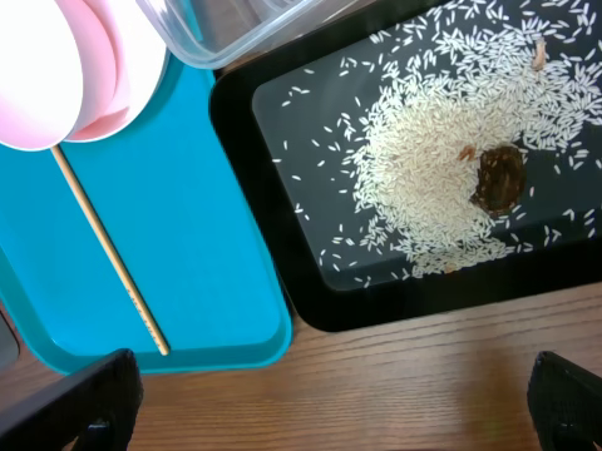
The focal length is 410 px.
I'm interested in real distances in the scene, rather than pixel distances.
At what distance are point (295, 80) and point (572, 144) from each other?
0.179 m

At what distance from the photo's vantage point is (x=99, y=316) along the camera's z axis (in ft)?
1.363

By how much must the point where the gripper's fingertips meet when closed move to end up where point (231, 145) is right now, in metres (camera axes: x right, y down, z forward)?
(-0.052, -0.086, 0.173)

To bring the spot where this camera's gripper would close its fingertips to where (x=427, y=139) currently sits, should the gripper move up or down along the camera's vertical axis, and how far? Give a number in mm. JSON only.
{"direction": "up", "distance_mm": 89}

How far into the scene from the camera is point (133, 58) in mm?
298

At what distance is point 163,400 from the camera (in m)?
0.439

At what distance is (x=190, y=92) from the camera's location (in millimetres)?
298

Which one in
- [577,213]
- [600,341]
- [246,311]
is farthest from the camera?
[246,311]

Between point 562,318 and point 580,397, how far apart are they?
0.809ft

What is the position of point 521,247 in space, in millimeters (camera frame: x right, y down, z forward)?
(149, 15, 264)

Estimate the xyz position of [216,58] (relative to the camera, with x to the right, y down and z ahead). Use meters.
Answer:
(-0.036, -0.071, 0.176)

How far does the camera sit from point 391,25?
24.1 centimetres

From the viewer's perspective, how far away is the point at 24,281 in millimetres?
429

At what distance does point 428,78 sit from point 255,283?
206 millimetres

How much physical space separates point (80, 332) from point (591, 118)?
47.9 cm

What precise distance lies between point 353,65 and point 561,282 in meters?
0.185

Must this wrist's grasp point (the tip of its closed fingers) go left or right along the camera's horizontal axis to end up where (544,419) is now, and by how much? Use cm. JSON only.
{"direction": "right", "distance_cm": 4.6}

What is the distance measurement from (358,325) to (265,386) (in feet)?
0.496

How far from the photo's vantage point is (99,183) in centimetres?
35.4

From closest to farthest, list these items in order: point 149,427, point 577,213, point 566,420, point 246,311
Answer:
point 566,420 < point 577,213 < point 246,311 < point 149,427

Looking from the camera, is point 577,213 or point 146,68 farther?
point 146,68

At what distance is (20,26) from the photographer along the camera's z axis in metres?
0.315

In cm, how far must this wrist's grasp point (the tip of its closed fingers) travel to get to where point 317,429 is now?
33.3

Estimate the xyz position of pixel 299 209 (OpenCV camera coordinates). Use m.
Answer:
(-0.001, -0.012, 0.307)

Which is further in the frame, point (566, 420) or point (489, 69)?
point (489, 69)

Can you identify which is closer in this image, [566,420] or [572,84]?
[566,420]

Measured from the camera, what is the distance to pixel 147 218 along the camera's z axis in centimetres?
35.2
